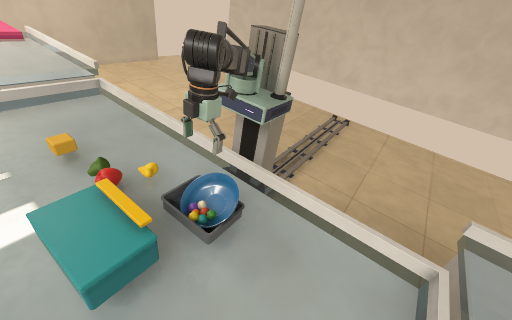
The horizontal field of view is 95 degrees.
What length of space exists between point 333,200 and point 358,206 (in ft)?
0.73

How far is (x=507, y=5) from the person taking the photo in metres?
3.57

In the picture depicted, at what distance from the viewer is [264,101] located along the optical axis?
45.22 inches

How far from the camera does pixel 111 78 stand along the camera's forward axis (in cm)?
362.2

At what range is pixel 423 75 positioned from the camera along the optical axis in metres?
4.48

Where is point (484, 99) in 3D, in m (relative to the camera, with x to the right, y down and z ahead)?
(4.026, -1.066, 4.113)

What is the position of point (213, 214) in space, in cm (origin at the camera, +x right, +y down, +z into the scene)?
(-12.5, 16.0, 68.7)

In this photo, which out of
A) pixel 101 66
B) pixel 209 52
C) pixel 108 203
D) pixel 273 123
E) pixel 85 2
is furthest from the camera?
pixel 101 66

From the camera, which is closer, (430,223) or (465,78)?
(430,223)

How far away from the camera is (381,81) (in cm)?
492.5

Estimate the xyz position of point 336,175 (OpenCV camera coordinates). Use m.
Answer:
(0.826, 0.159, 2.395)

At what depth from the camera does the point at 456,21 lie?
155.52 inches

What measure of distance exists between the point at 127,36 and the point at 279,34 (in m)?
4.23

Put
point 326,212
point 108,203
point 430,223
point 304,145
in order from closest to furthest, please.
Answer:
point 108,203, point 326,212, point 430,223, point 304,145

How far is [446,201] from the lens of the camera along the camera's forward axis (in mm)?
2320

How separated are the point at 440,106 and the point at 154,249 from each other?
5.63m

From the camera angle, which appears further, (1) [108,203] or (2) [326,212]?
(2) [326,212]

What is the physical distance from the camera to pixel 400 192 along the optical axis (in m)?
2.32

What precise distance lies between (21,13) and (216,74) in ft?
14.21

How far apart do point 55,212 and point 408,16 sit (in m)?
5.68

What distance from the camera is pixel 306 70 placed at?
577.1cm

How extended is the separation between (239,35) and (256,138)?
602.9cm

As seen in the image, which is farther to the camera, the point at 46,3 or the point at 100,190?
the point at 46,3
